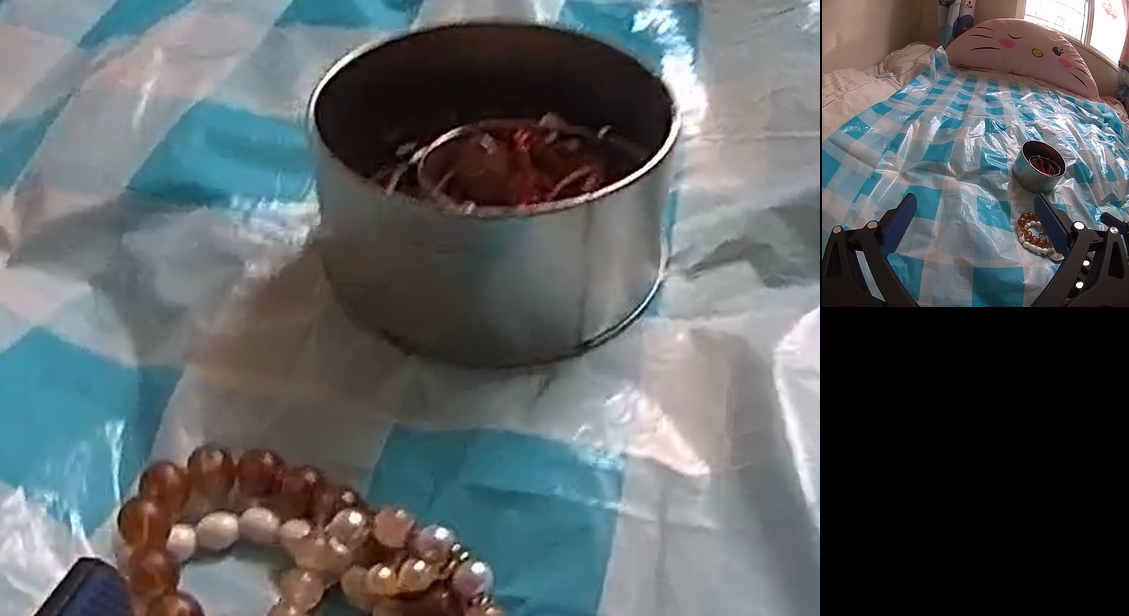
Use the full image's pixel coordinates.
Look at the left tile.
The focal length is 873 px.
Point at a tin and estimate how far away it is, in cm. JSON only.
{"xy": [495, 255], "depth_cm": 19.7}
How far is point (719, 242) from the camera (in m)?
0.24
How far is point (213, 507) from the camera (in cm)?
18.4
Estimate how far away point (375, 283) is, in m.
0.22
